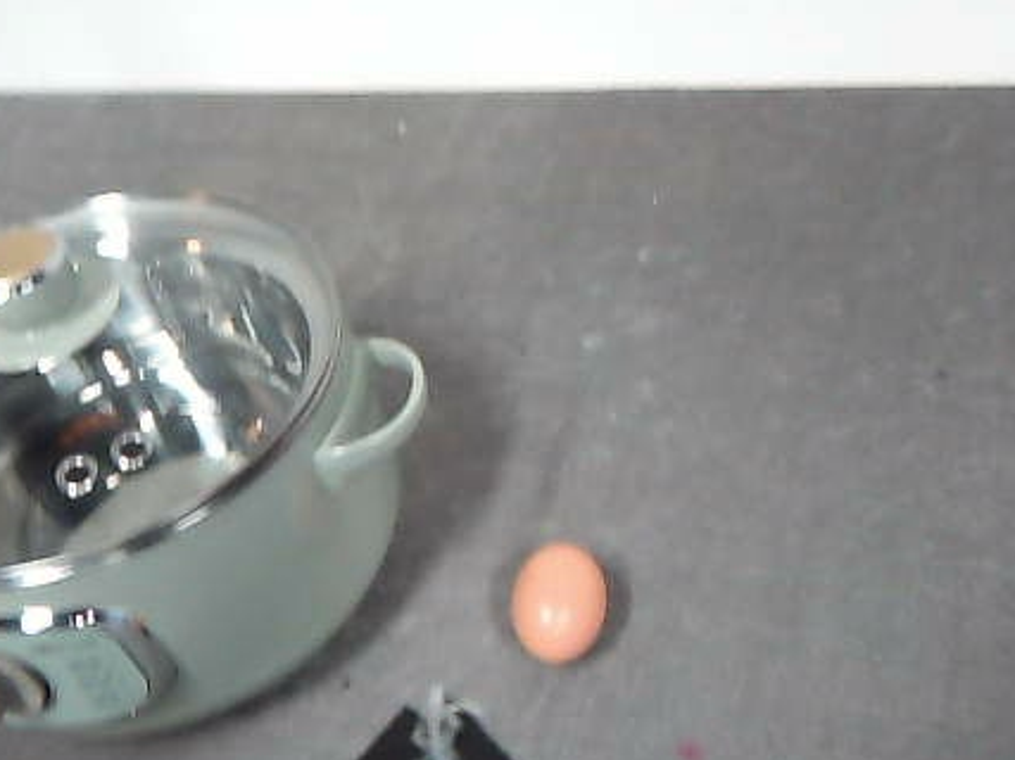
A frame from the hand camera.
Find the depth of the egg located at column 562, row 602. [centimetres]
About 46.6 centimetres from the camera.
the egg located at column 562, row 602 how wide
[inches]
Somewhere near 1.7 inches.
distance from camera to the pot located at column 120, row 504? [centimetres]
Maybe 55.4 centimetres.
